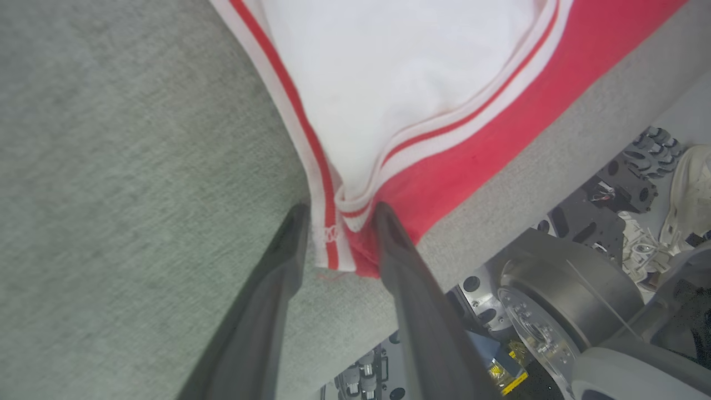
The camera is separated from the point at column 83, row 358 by 0.103m.
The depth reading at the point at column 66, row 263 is 0.092m.
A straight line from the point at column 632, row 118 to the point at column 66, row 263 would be 0.280m long.
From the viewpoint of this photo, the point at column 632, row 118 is 0.150m away.
